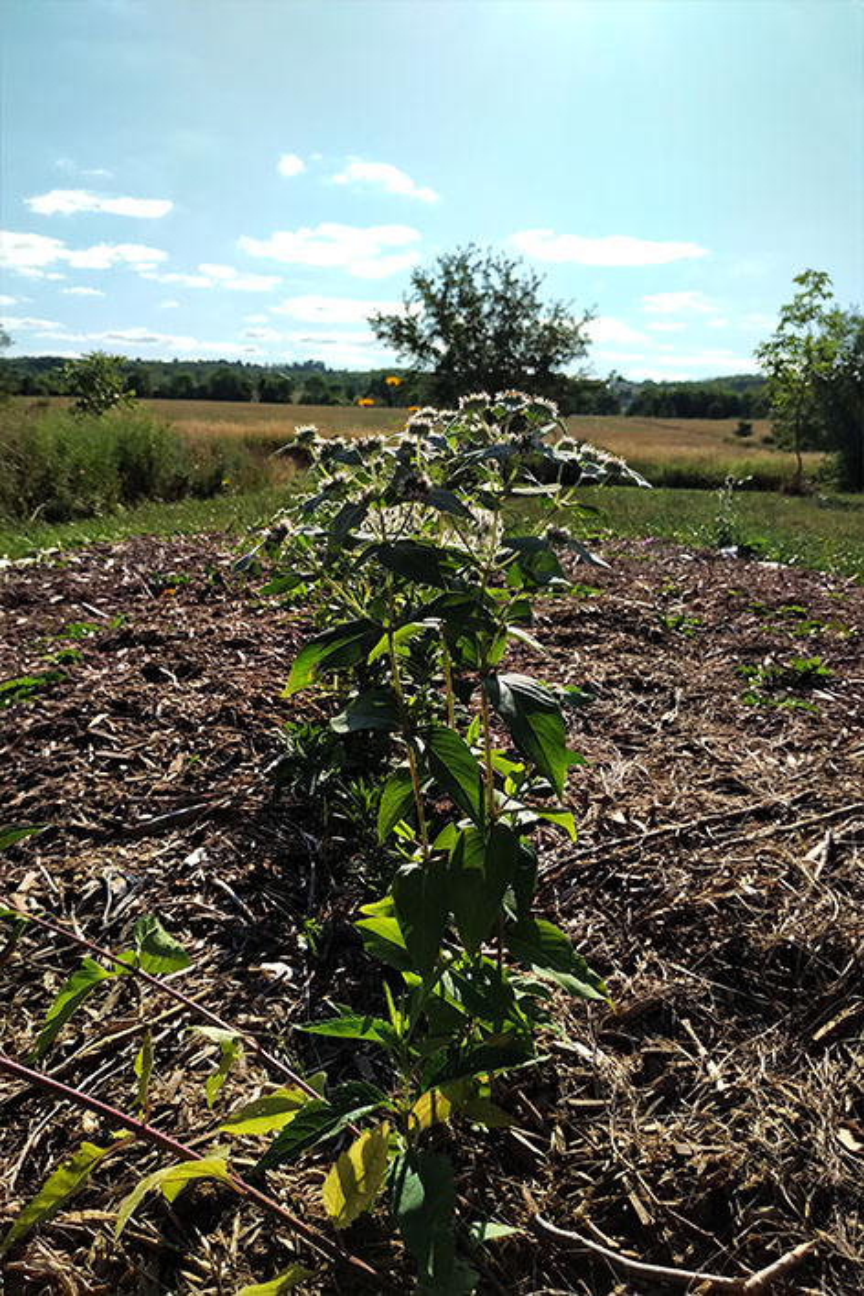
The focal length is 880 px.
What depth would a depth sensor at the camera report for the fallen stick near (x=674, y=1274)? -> about 0.448m
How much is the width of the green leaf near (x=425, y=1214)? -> about 0.028m
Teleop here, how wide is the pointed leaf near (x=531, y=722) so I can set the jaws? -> about 0.028m
